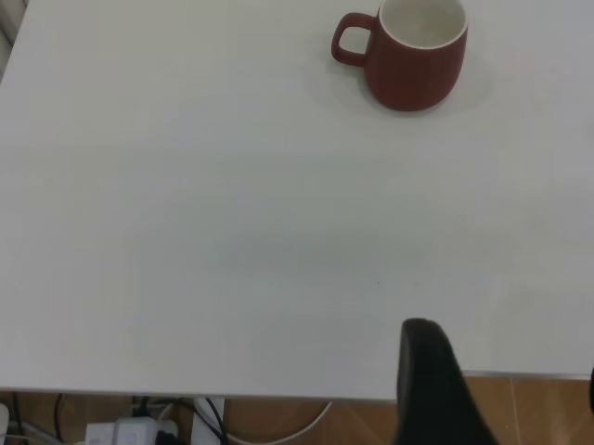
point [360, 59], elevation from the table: 2.2 cm.
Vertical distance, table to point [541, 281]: 0.0 cm.
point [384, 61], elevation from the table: 6.0 cm.
